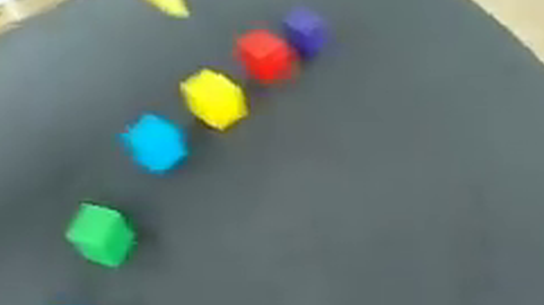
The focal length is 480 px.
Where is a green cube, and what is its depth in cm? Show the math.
Position in the image: (100, 231)
Edge pixels: (73, 220), (131, 250)
Apparent span = √((131 − 73)² + (250 − 220)²) = 65 px
Physical span ≈ 4.8 cm
Distance from the camera = focal length × physical span ÷ apparent span = 480 × 4.8 ÷ 65 = 35.4 cm
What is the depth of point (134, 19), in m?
0.534
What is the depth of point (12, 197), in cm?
40.1
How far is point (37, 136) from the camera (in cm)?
44.1
